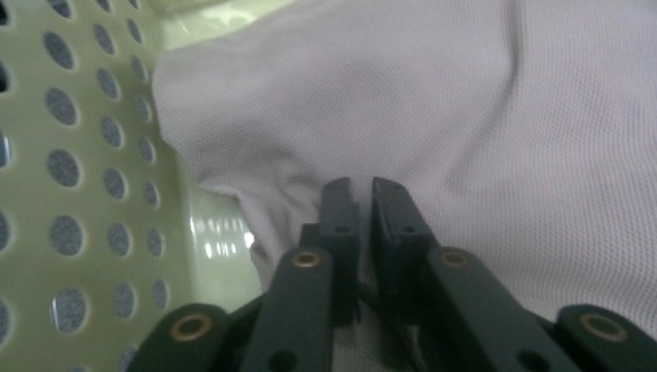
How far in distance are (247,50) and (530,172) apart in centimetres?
10.8

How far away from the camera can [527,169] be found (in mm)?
108

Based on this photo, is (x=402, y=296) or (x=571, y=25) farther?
(x=571, y=25)

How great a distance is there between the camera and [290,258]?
0.071 meters

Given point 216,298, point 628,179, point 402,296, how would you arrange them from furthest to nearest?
point 216,298 → point 628,179 → point 402,296

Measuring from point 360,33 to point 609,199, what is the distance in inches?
3.72

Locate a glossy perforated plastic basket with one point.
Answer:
(68, 155)

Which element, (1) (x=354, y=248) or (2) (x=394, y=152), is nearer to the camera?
(1) (x=354, y=248)

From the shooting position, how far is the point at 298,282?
6.3 cm

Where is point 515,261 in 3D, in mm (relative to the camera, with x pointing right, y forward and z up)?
(58, 104, -23)

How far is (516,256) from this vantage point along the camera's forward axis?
0.340 feet

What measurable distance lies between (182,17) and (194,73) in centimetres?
8.3

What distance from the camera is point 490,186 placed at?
0.110 metres

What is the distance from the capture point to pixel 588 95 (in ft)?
0.364

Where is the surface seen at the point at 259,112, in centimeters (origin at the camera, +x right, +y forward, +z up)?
(-2.3, 11.1, 2.4)

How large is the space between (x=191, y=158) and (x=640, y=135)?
0.469 ft

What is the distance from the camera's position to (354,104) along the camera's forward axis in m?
0.118

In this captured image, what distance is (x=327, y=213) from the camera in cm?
8.7
